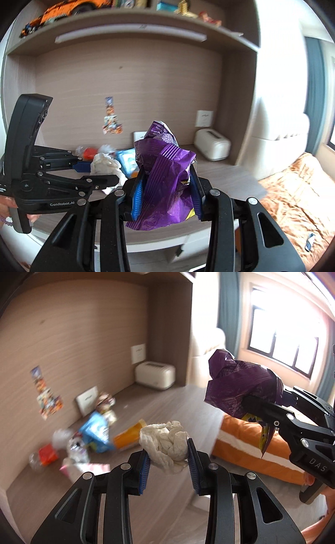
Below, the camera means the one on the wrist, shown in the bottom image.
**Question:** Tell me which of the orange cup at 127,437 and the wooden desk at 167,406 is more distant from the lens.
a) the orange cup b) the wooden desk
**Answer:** b) the wooden desk

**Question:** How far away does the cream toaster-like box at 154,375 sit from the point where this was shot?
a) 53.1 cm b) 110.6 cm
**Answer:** a) 53.1 cm

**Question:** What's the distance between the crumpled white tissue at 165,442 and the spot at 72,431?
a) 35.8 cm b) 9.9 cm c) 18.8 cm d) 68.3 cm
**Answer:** a) 35.8 cm

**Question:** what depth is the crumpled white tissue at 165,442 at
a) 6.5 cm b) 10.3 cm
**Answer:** b) 10.3 cm

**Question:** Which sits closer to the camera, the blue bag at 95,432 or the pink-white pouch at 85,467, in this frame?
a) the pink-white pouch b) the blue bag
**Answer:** a) the pink-white pouch

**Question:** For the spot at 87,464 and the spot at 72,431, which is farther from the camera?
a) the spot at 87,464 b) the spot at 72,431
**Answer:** b) the spot at 72,431

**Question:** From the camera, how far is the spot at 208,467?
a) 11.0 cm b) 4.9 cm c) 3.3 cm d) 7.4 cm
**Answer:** d) 7.4 cm

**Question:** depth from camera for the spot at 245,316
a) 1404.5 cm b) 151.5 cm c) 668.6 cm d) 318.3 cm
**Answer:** b) 151.5 cm

